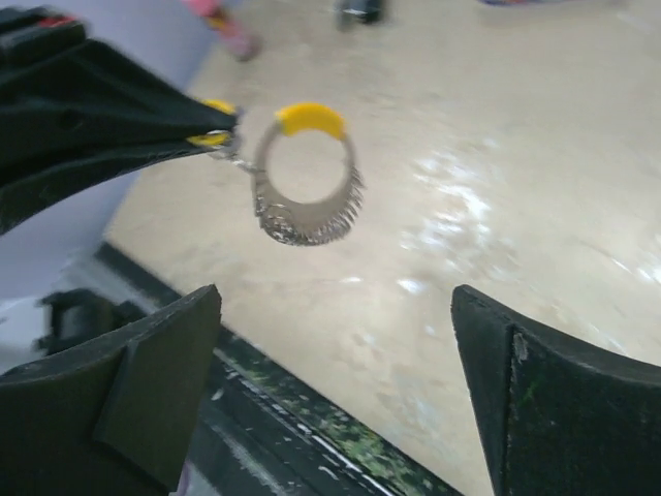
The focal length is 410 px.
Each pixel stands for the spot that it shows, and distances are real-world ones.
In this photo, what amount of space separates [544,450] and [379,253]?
35.3 cm

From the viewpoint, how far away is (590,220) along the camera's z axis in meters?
0.350

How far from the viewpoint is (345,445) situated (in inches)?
15.51

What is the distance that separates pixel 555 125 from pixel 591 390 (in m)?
0.393

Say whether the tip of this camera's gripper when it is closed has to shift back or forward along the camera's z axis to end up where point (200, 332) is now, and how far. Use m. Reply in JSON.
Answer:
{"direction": "back", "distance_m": 0.019}

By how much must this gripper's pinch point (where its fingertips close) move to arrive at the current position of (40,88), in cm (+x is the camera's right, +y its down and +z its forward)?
(-12.3, -8.5, 1.8)

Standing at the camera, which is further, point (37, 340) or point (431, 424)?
point (37, 340)

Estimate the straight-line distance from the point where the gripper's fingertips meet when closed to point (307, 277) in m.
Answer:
0.321

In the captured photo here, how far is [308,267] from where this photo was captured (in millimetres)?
472

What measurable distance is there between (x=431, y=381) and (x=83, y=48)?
13.67 inches

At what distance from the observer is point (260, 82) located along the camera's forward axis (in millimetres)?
626

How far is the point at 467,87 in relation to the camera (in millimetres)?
451

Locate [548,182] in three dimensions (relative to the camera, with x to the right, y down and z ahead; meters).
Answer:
(0.198, -0.067, 0.377)

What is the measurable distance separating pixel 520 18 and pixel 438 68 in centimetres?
10.0

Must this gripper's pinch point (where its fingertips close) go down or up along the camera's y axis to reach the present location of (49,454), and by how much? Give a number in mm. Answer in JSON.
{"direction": "down", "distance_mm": 17}

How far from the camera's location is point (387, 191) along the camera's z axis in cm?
45.5

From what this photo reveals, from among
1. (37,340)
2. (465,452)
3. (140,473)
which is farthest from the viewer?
(37,340)

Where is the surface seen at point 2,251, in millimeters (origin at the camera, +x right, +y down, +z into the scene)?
(-517, -3, 617)

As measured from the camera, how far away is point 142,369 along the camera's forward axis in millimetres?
93

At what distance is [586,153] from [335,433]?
0.359 metres

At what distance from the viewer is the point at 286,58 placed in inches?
24.19

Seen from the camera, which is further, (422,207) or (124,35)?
(124,35)

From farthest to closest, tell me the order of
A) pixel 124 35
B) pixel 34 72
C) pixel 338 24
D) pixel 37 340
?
pixel 124 35
pixel 338 24
pixel 37 340
pixel 34 72

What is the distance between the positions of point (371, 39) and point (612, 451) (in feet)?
1.893

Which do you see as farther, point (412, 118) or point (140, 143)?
point (412, 118)

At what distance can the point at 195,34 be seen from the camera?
28.68 inches

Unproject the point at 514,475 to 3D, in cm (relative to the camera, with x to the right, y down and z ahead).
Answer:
(4.4, 5.5, 10.0)
